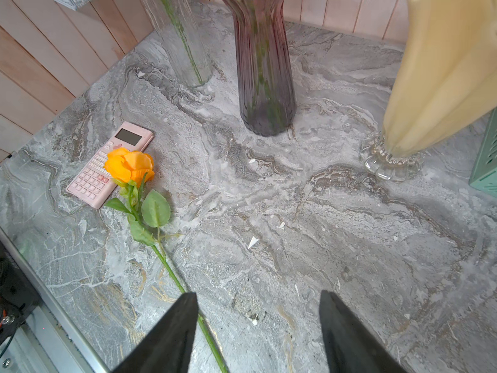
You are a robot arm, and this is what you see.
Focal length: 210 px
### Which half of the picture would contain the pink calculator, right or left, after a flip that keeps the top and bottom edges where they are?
Right.

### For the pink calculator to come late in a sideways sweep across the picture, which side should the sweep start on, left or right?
Right.

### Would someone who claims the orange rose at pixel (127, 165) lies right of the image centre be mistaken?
Yes.

